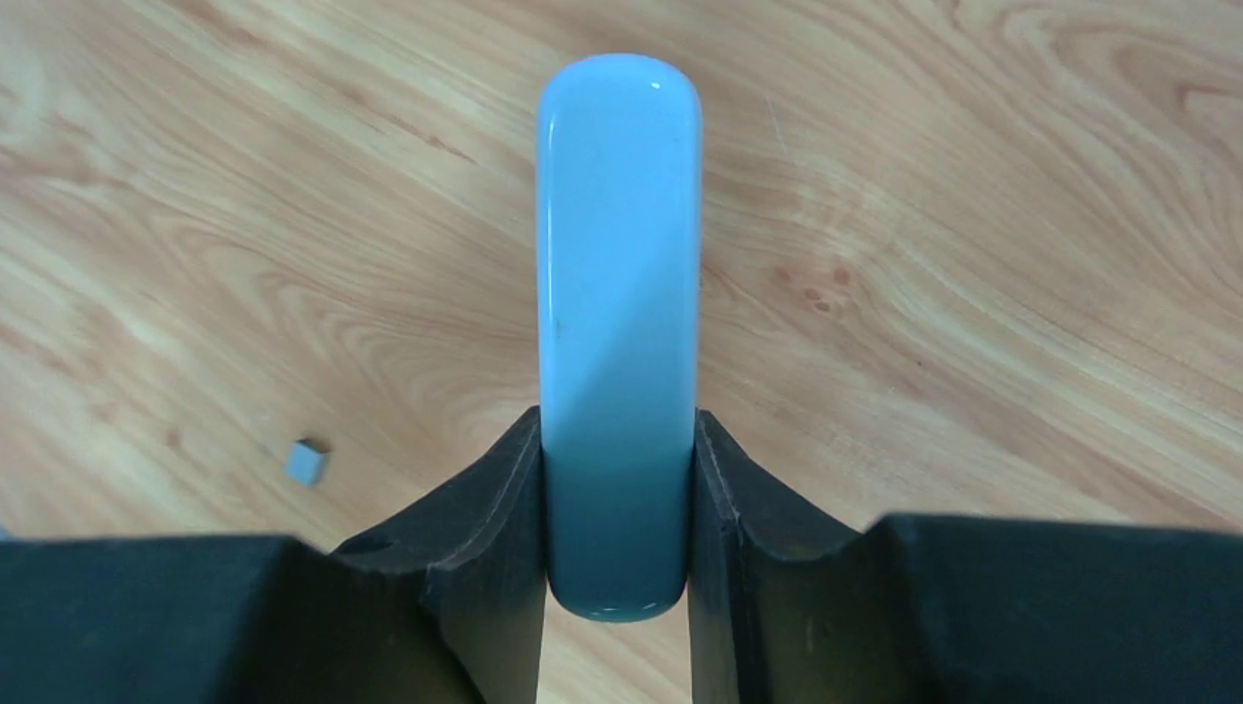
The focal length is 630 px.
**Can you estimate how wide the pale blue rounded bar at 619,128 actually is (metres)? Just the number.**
0.028

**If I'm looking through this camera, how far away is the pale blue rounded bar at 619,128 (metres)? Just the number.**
0.105

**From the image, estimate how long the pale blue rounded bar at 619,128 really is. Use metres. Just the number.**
0.102

